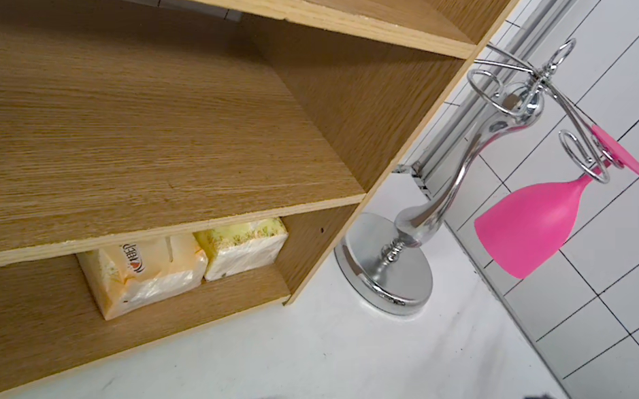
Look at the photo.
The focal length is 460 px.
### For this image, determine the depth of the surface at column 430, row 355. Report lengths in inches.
The camera is 23 inches from the surface at column 430, row 355.

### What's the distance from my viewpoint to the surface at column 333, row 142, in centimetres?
Looks like 43 centimetres.

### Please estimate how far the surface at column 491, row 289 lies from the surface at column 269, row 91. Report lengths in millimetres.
Straight line: 543 millimetres.

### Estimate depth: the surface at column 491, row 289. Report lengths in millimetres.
803 millimetres from the camera.

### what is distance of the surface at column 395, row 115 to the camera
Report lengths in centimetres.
I'd estimate 39 centimetres.

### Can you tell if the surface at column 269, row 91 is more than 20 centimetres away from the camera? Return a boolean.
true

